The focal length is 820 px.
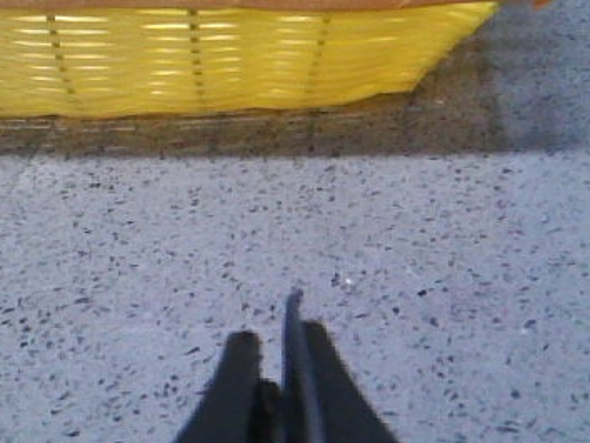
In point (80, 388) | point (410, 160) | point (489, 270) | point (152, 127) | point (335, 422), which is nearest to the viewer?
point (335, 422)

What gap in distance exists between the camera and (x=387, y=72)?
0.954 ft

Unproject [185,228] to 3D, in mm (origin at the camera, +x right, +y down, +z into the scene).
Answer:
(-34, 2, 254)

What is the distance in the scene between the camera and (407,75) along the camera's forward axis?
296mm

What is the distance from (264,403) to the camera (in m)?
0.095

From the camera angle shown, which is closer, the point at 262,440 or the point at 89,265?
the point at 262,440

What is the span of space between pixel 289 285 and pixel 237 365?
0.421ft

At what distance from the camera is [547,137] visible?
11.17 inches

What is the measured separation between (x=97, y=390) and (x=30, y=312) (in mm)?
38

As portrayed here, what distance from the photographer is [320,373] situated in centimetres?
9.9

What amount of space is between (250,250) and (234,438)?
15.9 centimetres

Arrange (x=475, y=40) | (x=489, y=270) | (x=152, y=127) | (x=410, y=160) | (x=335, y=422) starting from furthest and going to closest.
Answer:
(x=475, y=40), (x=152, y=127), (x=410, y=160), (x=489, y=270), (x=335, y=422)

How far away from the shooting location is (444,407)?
193 mm

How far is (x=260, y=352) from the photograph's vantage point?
4.13 inches

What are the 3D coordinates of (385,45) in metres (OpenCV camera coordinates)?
(0.030, -0.058, 0.270)

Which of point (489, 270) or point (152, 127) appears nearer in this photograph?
point (489, 270)

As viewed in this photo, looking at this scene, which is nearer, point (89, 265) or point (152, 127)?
point (89, 265)

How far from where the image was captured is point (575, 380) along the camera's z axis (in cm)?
19.7

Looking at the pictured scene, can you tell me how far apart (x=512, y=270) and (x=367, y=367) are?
54mm

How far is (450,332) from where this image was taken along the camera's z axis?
212mm

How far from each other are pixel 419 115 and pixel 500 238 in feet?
0.253

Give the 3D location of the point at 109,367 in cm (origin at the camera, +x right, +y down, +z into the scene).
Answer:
(-4.7, 3.7, 20.8)

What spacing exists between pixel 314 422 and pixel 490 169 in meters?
0.196
